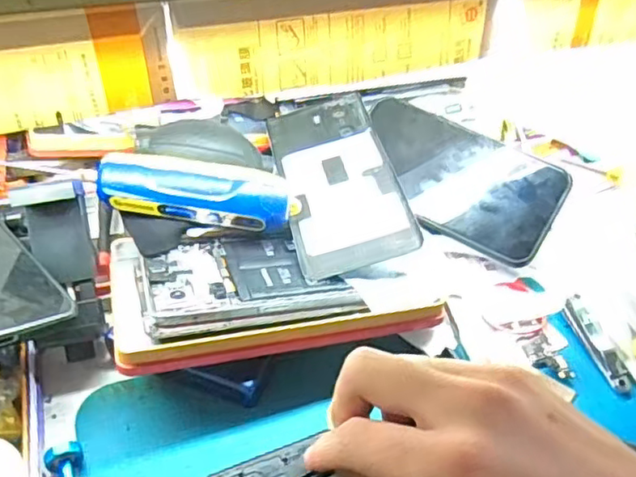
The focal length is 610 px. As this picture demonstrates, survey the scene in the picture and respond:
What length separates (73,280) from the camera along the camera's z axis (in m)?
0.33

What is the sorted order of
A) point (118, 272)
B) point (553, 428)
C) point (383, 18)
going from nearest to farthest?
1. point (553, 428)
2. point (383, 18)
3. point (118, 272)

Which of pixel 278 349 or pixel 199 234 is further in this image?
pixel 199 234

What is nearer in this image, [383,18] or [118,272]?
[383,18]

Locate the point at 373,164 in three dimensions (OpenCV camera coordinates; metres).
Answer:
(0.037, -0.049, 0.401)

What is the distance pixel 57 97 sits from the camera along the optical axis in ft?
0.82

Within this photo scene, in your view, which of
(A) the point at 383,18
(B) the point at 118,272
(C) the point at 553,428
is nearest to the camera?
(C) the point at 553,428

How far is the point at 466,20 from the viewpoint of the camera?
29.7 centimetres

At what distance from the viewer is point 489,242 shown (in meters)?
0.39

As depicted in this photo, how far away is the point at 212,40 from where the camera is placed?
10.36 inches

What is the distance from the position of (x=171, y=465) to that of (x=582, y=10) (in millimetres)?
310

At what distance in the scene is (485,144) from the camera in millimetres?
407

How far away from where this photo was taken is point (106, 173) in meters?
0.36

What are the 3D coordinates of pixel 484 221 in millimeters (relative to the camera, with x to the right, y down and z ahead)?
(108, -11, 395)

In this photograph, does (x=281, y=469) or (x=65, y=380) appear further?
(x=65, y=380)

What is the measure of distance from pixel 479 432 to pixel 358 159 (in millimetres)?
231

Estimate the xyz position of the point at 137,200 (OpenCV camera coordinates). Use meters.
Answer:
(-0.107, -0.022, 0.359)

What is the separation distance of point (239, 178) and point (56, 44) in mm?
139

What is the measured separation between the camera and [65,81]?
249mm

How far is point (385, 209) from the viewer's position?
0.38 m

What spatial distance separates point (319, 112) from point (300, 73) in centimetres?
17.0

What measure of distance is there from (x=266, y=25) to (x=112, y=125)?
183 millimetres

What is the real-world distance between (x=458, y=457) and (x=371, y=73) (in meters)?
0.18
